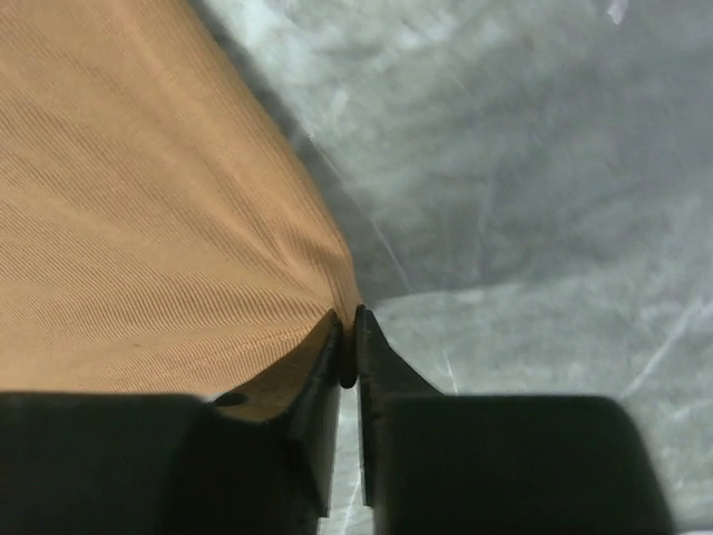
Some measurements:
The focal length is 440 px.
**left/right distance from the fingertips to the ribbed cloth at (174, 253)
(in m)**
That's 0.06 m to the left.

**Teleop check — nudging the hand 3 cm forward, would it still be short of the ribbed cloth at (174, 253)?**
no

